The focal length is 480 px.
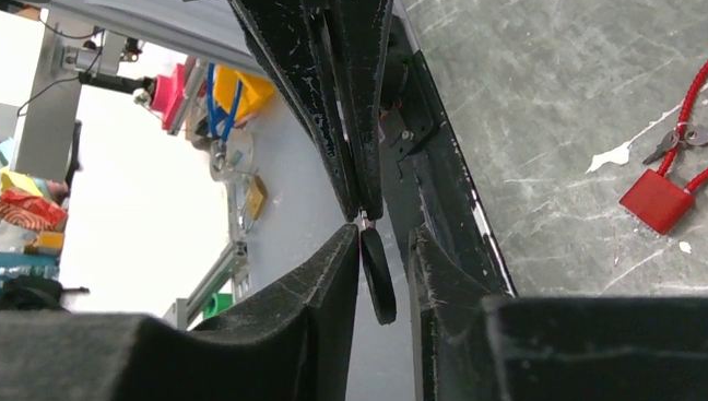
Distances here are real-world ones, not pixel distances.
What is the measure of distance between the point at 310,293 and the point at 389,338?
1.450ft

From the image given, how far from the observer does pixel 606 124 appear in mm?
342

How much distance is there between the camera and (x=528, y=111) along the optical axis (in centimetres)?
40.7

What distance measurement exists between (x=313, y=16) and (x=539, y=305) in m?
0.10

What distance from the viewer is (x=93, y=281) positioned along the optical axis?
255.3 cm

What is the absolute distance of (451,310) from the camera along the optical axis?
79mm

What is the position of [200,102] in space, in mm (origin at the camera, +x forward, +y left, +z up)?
(1434, 448, 292)

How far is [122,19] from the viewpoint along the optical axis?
726 mm

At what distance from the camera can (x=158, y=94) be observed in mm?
1459

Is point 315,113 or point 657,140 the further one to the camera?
point 657,140

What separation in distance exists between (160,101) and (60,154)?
551 millimetres

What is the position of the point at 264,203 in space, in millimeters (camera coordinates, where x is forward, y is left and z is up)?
(859, 154, -5)

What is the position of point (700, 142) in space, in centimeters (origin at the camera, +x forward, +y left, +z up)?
(28.1, -22.4, 3.7)

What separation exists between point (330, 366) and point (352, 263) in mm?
32

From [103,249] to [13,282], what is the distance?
413mm

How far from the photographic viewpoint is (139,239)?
2.76 m

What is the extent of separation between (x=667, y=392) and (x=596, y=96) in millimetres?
379

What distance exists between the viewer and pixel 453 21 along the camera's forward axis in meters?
0.51

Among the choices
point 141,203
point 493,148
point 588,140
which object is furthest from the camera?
point 141,203

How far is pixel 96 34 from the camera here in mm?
920

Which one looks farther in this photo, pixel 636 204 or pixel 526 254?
pixel 526 254

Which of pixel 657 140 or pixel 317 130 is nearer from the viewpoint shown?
pixel 317 130

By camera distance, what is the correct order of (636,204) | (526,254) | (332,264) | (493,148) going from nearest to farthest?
(332,264)
(636,204)
(526,254)
(493,148)
